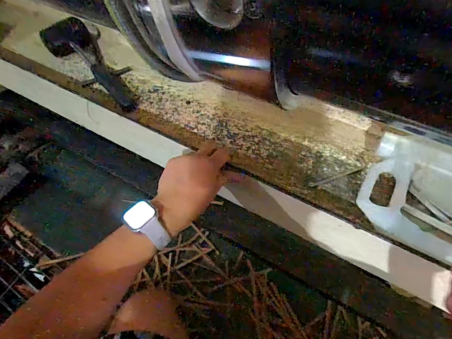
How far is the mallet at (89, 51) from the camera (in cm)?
61.5
